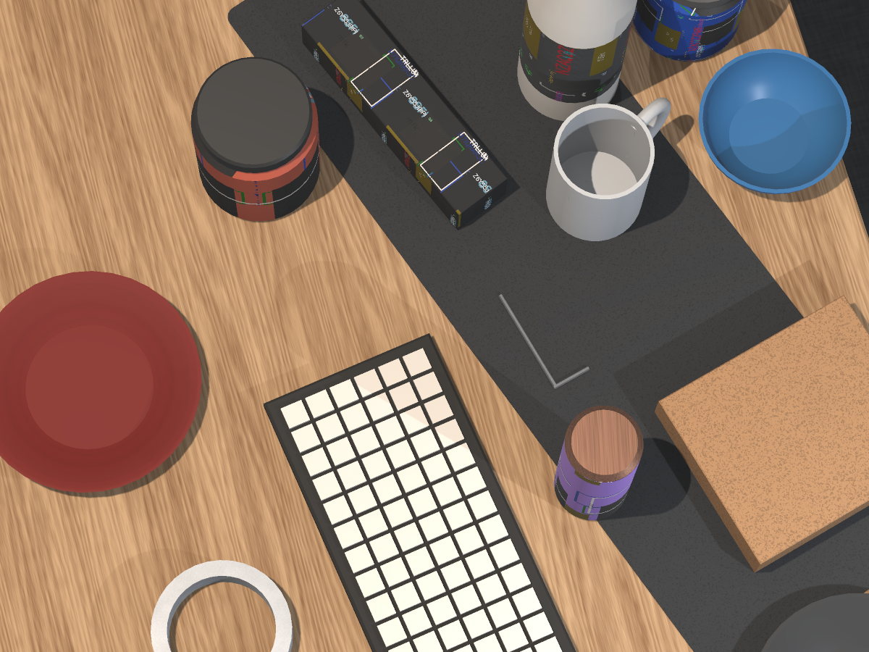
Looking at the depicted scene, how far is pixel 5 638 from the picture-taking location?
2066 mm

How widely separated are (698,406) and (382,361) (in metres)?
0.228

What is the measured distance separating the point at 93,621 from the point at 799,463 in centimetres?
51.1

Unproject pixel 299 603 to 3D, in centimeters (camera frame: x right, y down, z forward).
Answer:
(-9.5, 19.6, 207.6)

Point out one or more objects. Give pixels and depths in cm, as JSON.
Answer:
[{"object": "mug", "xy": [602, 168], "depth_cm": 216.1}, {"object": "jar", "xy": [256, 138], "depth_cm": 204.2}]

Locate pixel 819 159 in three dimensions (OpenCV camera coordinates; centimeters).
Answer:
(28.2, -12.2, 215.7)

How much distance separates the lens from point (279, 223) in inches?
84.68

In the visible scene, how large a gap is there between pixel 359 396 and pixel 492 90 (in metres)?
0.257

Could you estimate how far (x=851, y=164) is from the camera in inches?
116.72

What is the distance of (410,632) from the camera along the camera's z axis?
2055 mm

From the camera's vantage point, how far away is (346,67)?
2142 millimetres

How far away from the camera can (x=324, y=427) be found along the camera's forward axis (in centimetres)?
209.3

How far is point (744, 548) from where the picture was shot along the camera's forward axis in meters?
2.078

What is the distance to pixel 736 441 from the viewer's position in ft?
6.818

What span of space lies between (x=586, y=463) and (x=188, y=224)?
1.225 feet
